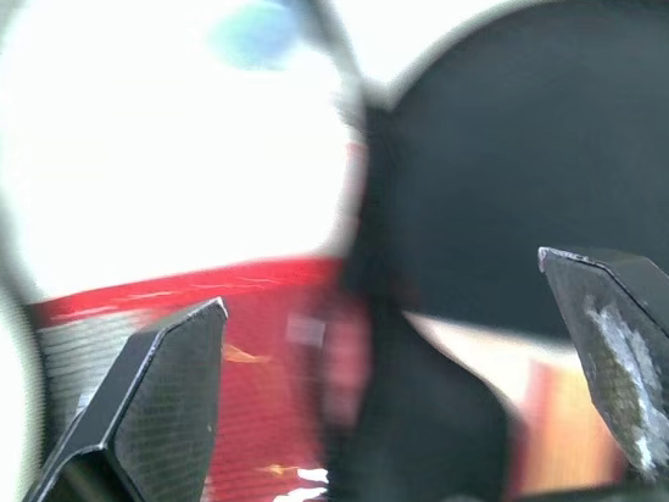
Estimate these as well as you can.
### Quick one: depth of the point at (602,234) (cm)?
Approximately 19.3 cm.

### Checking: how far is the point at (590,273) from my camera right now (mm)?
I'd say 84 mm.

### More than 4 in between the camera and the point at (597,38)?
Yes

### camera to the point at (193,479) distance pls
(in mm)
Looks like 79 mm.

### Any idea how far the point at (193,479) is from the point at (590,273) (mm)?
~77 mm

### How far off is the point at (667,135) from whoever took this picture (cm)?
Its depth is about 20.9 cm.

